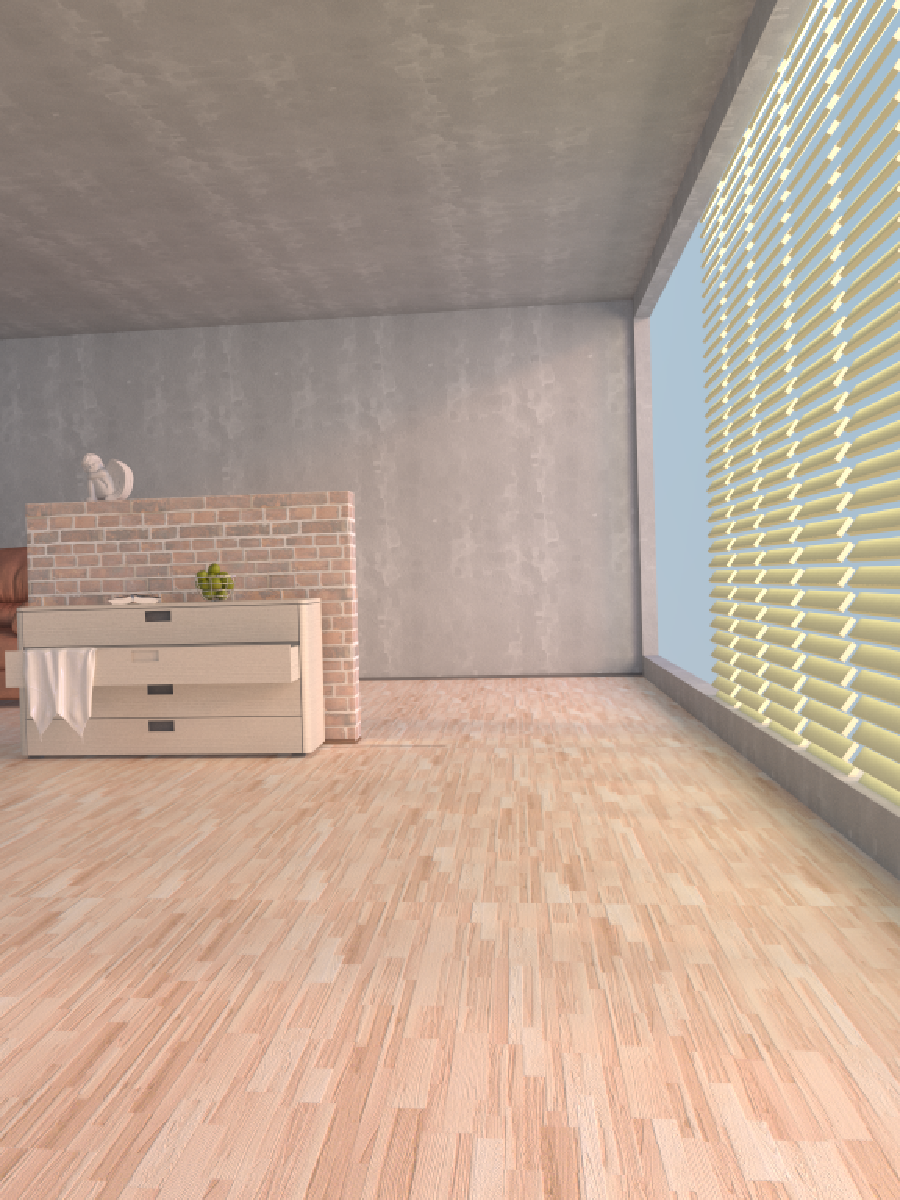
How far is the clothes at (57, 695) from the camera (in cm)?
532.0
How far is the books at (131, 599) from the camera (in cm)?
565.0
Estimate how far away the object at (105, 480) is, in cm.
605.2
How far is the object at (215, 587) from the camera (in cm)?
565.3
